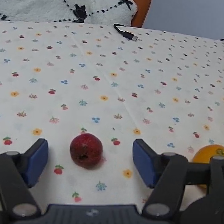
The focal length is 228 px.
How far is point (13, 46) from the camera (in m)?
0.279
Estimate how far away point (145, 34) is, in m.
0.402
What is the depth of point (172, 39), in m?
0.417
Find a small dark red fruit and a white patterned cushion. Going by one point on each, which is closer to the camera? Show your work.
Small dark red fruit: pixel (86, 150), depth ≈ 15.7 cm
White patterned cushion: pixel (61, 4), depth ≈ 66.5 cm
Comparison: 15.7 < 66.5
Answer: small dark red fruit
